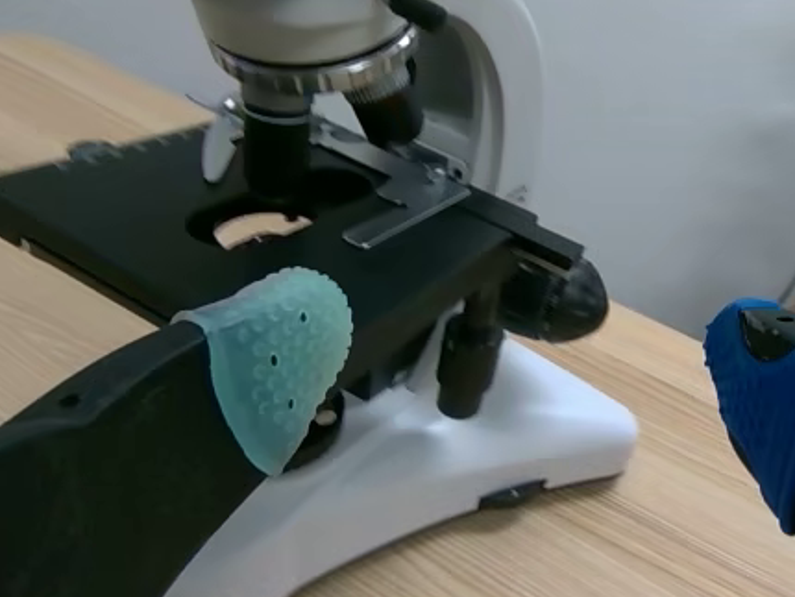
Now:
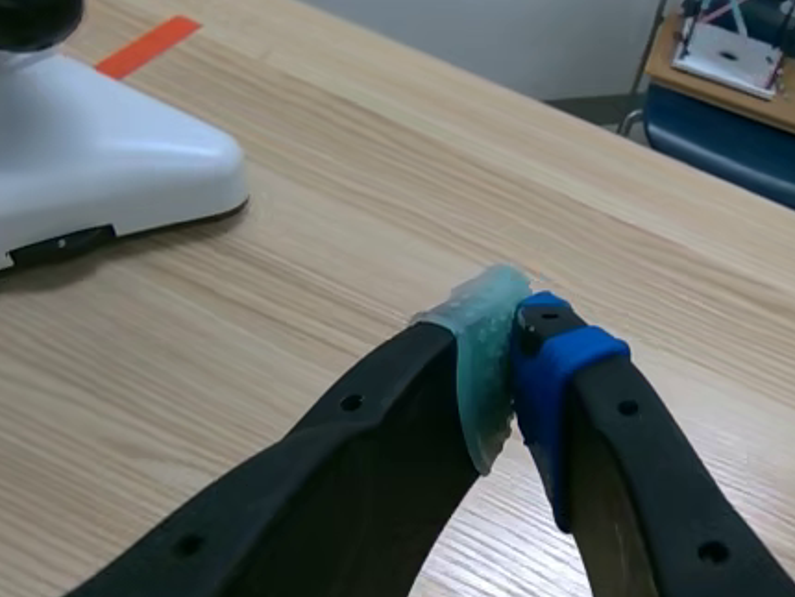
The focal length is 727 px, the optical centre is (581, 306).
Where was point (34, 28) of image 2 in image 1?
[586, 330]
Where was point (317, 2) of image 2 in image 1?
hidden
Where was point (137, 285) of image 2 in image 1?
[556, 534]
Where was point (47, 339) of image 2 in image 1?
[501, 577]
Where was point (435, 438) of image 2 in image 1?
on the gripper
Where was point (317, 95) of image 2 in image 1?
[637, 375]
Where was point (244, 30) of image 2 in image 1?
hidden
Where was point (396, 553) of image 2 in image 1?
on the gripper
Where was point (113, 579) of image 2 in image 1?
on the gripper
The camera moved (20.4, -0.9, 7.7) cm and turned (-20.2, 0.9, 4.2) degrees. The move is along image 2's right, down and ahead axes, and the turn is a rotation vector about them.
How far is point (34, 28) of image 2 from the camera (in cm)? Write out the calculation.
In image 1: (586, 330)
Lens distortion: too large to triangulate
Depth ≈ 27.5 cm
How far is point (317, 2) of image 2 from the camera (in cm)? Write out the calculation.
In image 1: hidden, so can't triangulate
Depth ≈ 113.7 cm
